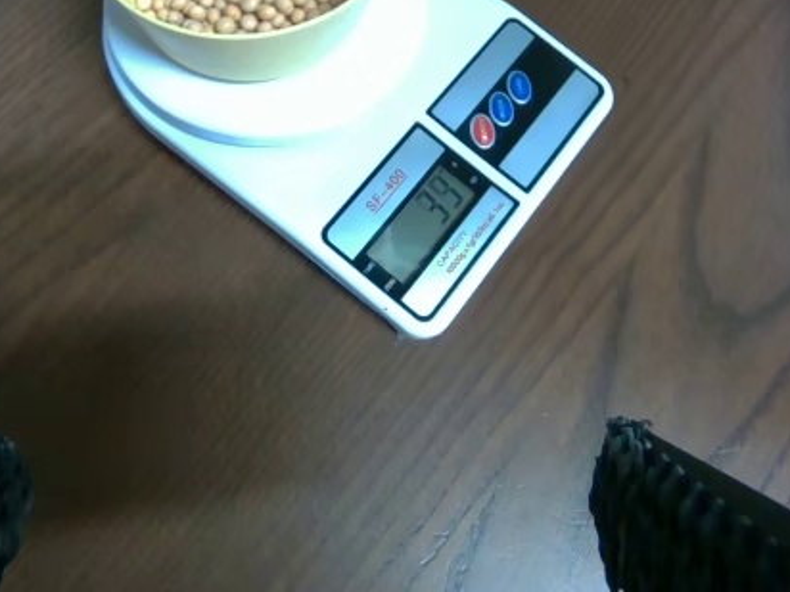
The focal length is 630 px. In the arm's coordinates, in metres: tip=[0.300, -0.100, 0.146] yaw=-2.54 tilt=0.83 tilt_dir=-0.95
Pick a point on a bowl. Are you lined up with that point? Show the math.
Bowl: pixel (244, 60)
Spot straight below the gripper: (314, 484)
Error right in the picture ≈ -0.028 m
Error up in the picture ≈ 0.143 m
Picture right, in the arm's axes = (cos(yaw), sin(yaw)) = (cos(-2.54), sin(-2.54)) = (-0.824, -0.566)
Picture up, in the arm's axes = (-sin(yaw), cos(yaw)) = (0.566, -0.824)
Move = error right * picture right + error up * picture up = -0.028 * (-0.824, -0.566) + 0.143 * (0.566, -0.824) = (0.104, -0.102) m
Target = tip + move = (0.300, -0.100) + (0.104, -0.102) = (0.404, -0.202) m
Distance to move = sqrt(0.104^2 + (-0.102)^2) = 0.146 m
Lined up (within 0.02 m)? 0.146 >= 0.02, so no
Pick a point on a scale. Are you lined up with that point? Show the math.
Scale: pixel (436, 190)
Spot straight below the gripper: (314, 484)
Error right in the picture ≈ 0.048 m
Error up in the picture ≈ 0.114 m
Picture right, in the arm's axes = (cos(yaw), sin(yaw)) = (cos(-2.54), sin(-2.54)) = (-0.824, -0.566)
Picture up, in the arm's axes = (-sin(yaw), cos(yaw)) = (0.566, -0.824)
Move = error right * picture right + error up * picture up = 0.048 * (-0.824, -0.566) + 0.114 * (0.566, -0.824) = (0.025, -0.121) m
Target = tip + move = (0.300, -0.100) + (0.025, -0.121) = (0.325, -0.221) m
Distance to move = sqrt(0.025^2 + (-0.121)^2) = 0.124 m
Lined up (within 0.02 m)? 0.124 >= 0.02, so no
